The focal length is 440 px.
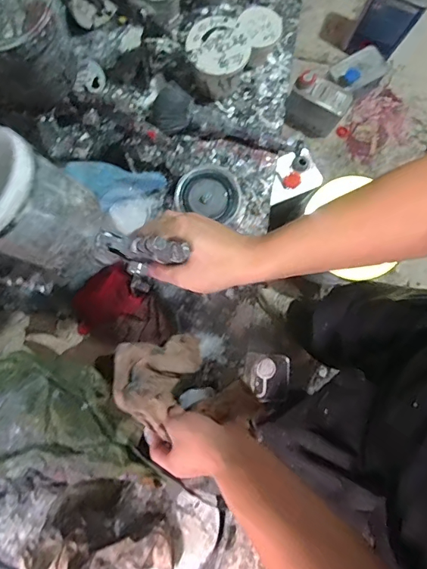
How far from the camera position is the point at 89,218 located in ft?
1.267

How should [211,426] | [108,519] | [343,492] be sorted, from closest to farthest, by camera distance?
[211,426]
[343,492]
[108,519]

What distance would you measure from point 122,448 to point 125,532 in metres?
0.463

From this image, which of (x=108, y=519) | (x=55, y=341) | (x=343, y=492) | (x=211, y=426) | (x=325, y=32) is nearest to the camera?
(x=211, y=426)

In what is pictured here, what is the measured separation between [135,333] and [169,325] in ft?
0.174

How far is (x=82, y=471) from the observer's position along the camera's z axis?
0.630m

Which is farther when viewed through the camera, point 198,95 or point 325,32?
point 325,32

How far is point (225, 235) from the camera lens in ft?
1.473

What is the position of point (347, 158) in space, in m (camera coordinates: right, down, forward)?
(0.419, -0.399, 1.332)

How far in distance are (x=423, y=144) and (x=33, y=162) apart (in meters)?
1.308

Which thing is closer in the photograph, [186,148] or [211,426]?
[211,426]

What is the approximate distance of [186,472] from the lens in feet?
1.721

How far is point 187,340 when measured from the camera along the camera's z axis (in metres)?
0.641

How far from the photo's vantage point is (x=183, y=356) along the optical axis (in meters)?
0.621

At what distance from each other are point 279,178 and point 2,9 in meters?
0.807

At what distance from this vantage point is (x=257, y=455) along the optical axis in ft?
1.542

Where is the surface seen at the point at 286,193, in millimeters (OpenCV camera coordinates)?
(177, -225, 1040)

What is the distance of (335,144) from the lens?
1.331 meters

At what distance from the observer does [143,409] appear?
1.834 feet

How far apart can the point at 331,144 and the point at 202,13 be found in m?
0.763

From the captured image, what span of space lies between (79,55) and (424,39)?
45.29 inches

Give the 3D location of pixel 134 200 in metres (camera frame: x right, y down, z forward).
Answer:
(-0.122, -0.131, 0.652)

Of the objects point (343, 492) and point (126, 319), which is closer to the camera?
point (343, 492)
